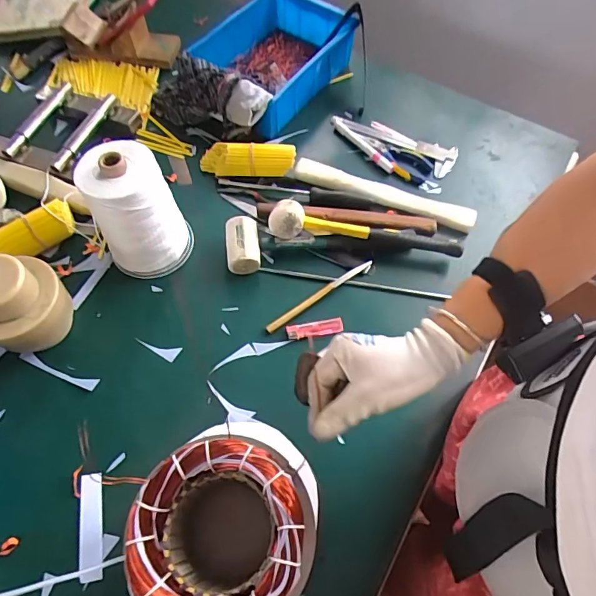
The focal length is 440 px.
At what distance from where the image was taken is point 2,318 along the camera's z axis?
524 mm

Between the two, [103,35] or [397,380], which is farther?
[103,35]

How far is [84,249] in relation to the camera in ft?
2.237

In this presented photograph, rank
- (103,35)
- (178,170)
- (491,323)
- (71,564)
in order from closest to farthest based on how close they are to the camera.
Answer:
(491,323), (71,564), (178,170), (103,35)

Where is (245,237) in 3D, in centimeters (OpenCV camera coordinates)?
(-7.5, -8.8, 63.7)

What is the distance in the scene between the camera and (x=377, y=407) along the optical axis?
1.154 ft

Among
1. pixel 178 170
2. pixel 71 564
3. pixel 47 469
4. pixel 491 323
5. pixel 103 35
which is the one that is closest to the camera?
pixel 491 323

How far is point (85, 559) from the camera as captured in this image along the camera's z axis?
1.599 feet

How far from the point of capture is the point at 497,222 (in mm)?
744

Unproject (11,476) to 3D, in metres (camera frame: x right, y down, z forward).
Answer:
(-0.344, 0.215, 0.529)

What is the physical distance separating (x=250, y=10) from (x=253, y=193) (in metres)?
0.425

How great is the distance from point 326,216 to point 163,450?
414 millimetres

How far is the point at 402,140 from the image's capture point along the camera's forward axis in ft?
2.592

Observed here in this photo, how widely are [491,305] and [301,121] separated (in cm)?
59.3

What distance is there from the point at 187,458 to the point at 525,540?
0.249 m

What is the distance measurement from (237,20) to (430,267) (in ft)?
2.093

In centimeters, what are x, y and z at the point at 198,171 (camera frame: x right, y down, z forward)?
(-17.2, -21.8, 76.1)

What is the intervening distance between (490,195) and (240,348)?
496 millimetres

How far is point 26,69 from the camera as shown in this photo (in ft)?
2.868

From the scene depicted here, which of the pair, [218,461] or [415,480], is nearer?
[218,461]

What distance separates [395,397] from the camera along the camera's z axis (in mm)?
349

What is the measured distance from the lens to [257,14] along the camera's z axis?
88.3cm

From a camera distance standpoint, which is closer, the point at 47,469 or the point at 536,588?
the point at 536,588
